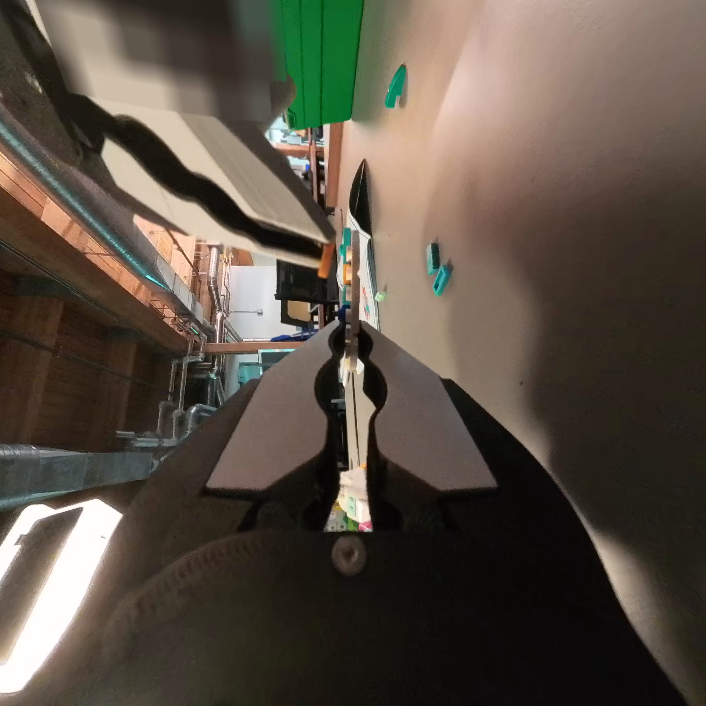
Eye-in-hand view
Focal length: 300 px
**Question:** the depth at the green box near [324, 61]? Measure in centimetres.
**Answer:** 39.1 cm.

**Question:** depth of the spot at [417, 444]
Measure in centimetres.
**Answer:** 7.4 cm.

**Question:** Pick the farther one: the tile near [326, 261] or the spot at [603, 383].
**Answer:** The tile near [326, 261].

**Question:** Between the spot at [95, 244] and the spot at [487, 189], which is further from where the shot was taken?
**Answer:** The spot at [95, 244].

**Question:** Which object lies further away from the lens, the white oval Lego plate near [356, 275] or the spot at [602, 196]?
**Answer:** The white oval Lego plate near [356, 275].

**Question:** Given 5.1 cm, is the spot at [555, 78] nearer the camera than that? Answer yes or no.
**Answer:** No.

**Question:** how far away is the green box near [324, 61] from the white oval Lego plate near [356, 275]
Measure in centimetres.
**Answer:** 45.7 cm.

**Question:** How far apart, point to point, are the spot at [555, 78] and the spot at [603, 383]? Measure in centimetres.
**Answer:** 8.7 cm.

